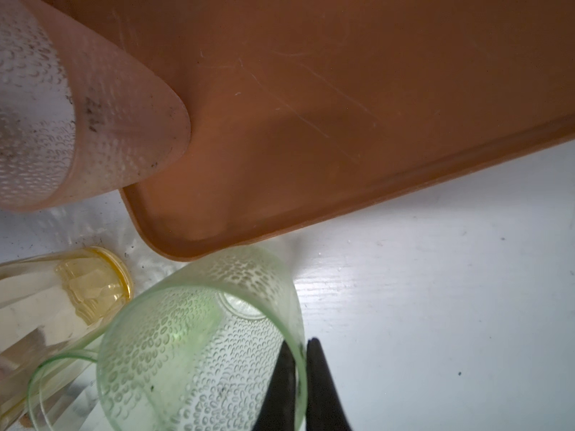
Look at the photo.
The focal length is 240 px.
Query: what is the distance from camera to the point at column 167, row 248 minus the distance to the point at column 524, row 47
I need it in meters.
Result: ~0.064 m
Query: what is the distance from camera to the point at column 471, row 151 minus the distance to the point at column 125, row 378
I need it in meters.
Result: ~0.032 m
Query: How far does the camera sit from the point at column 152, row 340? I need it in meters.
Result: ~0.105 m
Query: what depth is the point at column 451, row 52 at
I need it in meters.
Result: ~0.120 m
